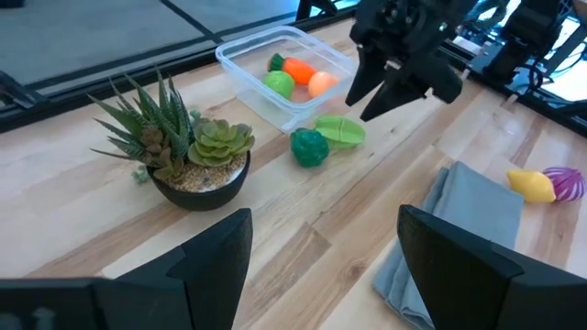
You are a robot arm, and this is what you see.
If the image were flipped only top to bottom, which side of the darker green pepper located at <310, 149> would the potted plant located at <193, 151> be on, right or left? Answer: left
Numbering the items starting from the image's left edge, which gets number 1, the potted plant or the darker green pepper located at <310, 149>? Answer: the potted plant
